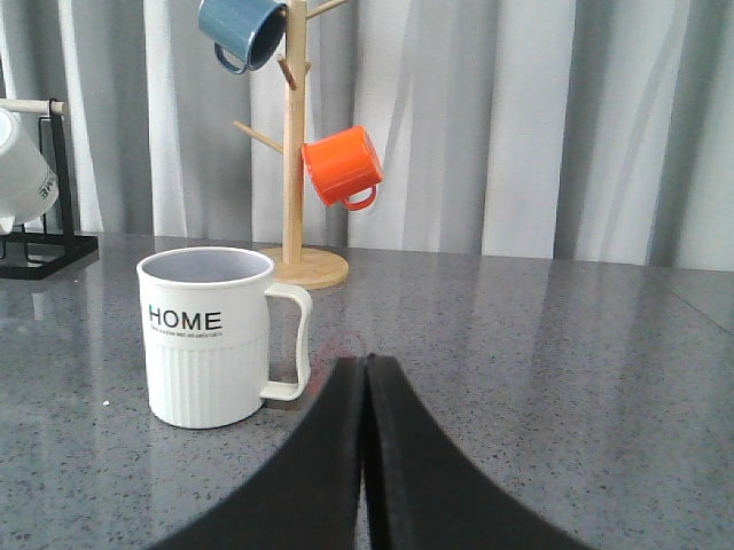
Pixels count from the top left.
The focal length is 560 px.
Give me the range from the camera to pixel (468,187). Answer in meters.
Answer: Depth: 0.760 m.
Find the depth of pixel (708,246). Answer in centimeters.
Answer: Estimated at 74.4 cm.
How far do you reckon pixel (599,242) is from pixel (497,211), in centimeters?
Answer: Straight line: 14.3 cm.
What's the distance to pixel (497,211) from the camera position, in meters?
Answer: I'd say 0.752 m.
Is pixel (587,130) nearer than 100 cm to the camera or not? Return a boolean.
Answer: True
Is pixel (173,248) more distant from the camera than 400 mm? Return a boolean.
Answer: True
